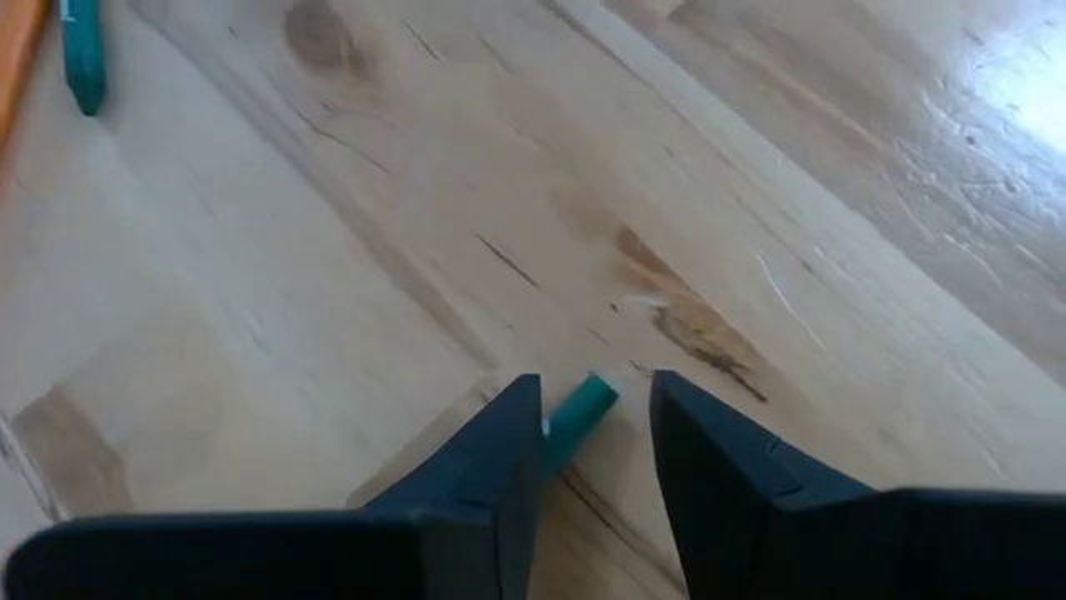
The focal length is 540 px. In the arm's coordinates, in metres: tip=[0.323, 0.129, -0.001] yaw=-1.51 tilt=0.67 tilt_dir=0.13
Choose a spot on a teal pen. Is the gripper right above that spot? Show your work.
Teal pen: pixel (578, 409)
Where the gripper would land: (594, 399)
Error right in the picture ~ -0.004 m
Error up in the picture ~ -0.002 m
Picture right, in the arm's axes = (cos(yaw), sin(yaw)) = (cos(-1.51), sin(-1.51)) = (0.061, -0.998)
Picture up, in the arm's axes = (-sin(yaw), cos(yaw)) = (0.998, 0.061)
Move = error right * picture right + error up * picture up = -0.004 * (0.061, -0.998) + (-0.002) * (0.998, 0.061) = (-0.002, 0.004) m
New position = tip + move = (0.323, 0.129) + (-0.002, 0.004) = (0.321, 0.133) m
Distance to move = sqrt((-0.002)**2 + 0.004**2) = 0.004 m
Lined up (within 0.02 m)? 0.004 < 0.02, so yes
